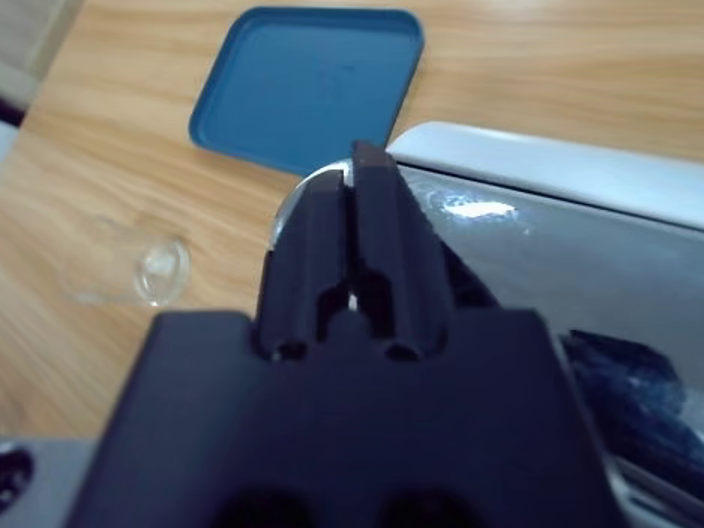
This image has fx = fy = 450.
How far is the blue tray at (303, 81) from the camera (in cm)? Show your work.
Actual size ≈ 15.7 cm
Edges: (281, 168), (328, 9)
Size in the image = √((328 − 281)² + (168 − 9)²) = 166 px
Distance = focal length × actual size ÷ size in the image = 450 × 15.7 ÷ 166 = 42.6 cm
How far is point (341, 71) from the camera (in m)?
0.392
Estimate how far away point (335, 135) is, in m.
0.378
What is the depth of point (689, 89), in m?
0.272
